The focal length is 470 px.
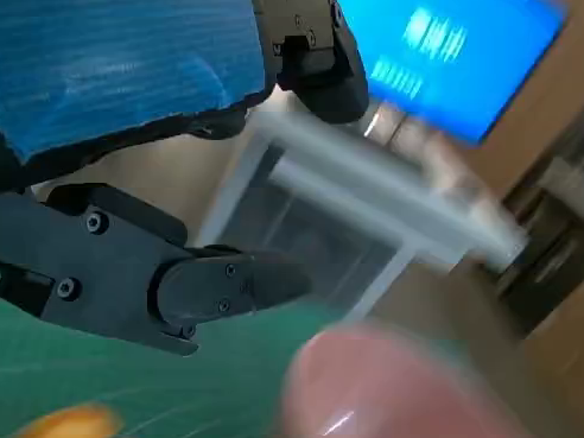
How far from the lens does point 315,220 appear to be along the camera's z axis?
1.09 m

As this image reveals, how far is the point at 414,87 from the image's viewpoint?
3.122 feet

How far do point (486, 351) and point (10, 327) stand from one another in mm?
2224

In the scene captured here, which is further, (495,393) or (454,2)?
(495,393)

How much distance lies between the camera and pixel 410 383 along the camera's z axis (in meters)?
0.36

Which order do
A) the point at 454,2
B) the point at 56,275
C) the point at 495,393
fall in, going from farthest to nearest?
the point at 495,393 > the point at 454,2 > the point at 56,275

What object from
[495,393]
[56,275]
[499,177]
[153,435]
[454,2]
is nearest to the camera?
[56,275]

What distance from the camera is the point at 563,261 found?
2484 millimetres

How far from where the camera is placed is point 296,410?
0.806 feet

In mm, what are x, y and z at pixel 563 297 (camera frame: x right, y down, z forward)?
(1374, 397, 2379)

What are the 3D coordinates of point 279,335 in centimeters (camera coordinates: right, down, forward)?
(-1.2, 10.9, 43.6)

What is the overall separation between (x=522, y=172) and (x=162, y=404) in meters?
3.00

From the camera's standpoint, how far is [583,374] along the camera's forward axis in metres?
2.08

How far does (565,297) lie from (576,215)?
0.48 meters

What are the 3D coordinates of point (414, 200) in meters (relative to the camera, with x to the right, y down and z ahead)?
(0.246, -0.038, 0.946)

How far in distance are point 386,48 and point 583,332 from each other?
1.93 m

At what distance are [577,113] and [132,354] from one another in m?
3.00

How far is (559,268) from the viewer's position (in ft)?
8.17

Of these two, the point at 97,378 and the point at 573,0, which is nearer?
the point at 97,378

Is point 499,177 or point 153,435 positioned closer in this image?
point 153,435

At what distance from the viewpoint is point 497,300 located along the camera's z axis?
2.78 metres

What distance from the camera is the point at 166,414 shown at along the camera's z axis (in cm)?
30.6

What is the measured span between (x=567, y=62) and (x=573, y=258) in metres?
1.07
